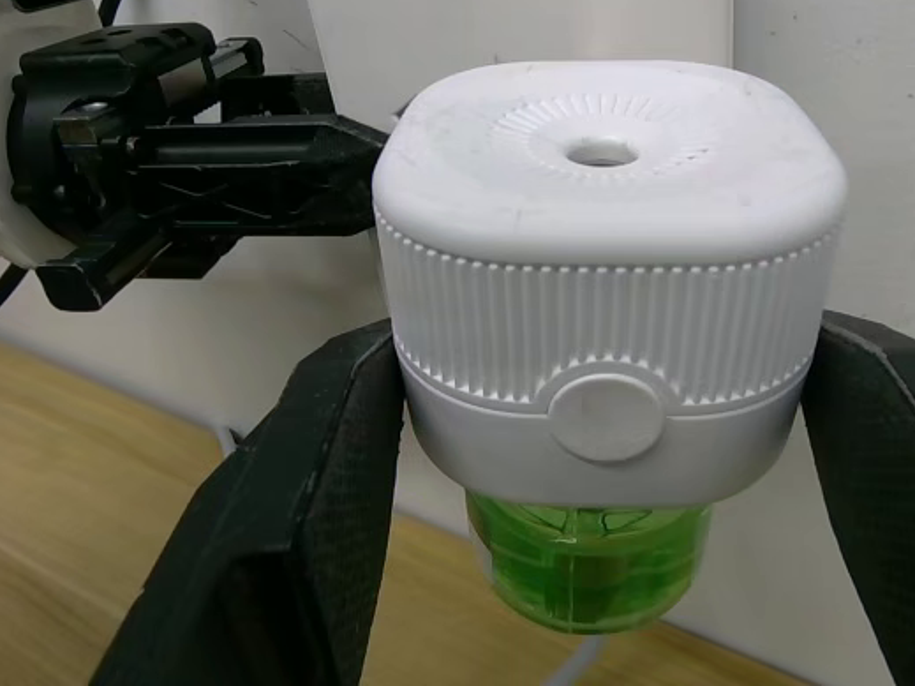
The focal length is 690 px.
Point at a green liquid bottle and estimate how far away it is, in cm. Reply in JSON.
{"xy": [595, 563], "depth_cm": 10.1}
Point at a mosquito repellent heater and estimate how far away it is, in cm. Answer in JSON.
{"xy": [609, 265], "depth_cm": 7.2}
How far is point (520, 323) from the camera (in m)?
0.077
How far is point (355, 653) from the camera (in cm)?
7.1
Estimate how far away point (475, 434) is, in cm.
8.5
